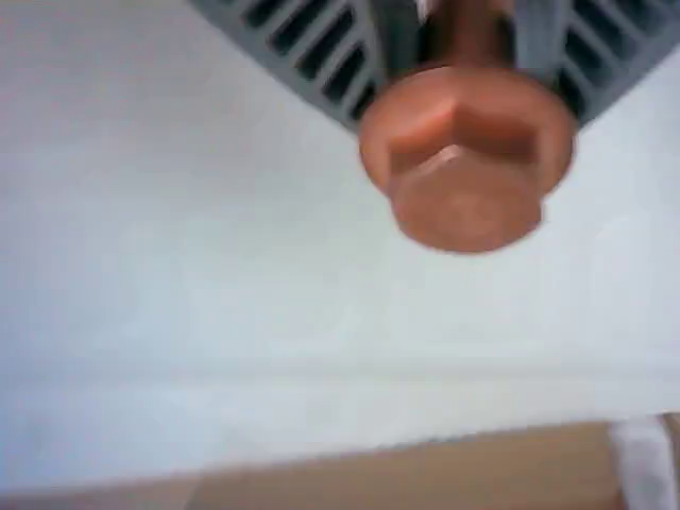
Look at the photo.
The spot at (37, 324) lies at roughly 31.1 cm from the camera.
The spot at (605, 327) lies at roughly 32.9 cm from the camera.
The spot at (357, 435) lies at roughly 29.3 cm from the camera.
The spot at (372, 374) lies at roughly 30.9 cm from the camera.
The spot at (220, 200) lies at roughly 34.5 cm from the camera.
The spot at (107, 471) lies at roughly 27.8 cm from the camera.
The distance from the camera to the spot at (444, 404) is 30.3 cm.
